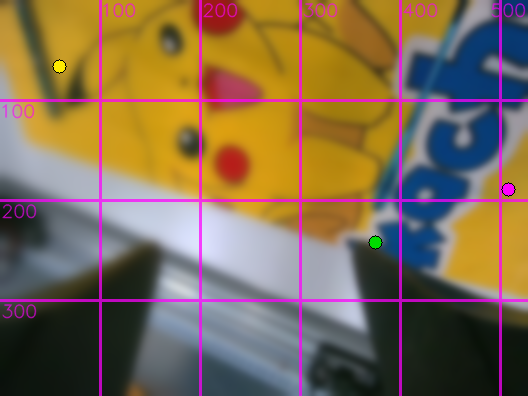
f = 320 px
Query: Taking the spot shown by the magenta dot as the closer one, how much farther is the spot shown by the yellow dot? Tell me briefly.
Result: Approximately 9.1 cm.
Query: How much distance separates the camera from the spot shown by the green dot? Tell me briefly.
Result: Somewhere near 26.4 cm.
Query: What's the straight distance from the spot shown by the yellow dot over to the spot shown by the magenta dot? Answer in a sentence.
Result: That's roughly 38.4 cm.
